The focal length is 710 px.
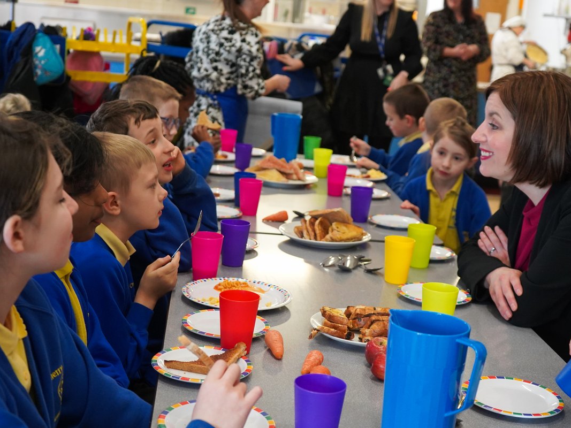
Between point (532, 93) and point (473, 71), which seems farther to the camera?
point (473, 71)

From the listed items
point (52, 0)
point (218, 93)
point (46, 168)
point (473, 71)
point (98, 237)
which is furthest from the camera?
point (52, 0)

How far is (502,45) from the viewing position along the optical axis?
7544 millimetres

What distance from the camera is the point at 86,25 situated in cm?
739

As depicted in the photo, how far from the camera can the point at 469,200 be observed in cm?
302

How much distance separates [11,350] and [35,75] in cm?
439

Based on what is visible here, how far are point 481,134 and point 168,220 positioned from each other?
2.94ft

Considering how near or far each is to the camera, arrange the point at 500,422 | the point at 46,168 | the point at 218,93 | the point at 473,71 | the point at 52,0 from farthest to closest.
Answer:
the point at 52,0, the point at 473,71, the point at 218,93, the point at 500,422, the point at 46,168

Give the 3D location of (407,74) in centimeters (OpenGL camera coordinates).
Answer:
(87, 100, -504)

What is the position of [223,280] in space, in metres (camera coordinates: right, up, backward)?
(-0.14, -0.16, -1.66)

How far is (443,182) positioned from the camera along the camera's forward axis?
3087 millimetres

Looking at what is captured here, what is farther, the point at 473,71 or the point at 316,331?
the point at 473,71

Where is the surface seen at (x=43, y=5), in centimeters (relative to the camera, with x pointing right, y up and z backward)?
(-248, 213, -725)

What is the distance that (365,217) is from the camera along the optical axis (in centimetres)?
246

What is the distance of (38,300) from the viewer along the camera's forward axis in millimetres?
1077

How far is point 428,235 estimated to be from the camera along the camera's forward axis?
1.91 metres

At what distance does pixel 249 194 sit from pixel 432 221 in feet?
3.48

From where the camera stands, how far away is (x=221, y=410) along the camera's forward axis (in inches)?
36.4

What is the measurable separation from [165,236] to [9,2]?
242 inches

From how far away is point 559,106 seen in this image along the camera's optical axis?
1.65 m

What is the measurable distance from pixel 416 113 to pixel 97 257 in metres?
2.82

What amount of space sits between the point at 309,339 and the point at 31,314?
537 millimetres

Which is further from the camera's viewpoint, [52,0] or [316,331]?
[52,0]
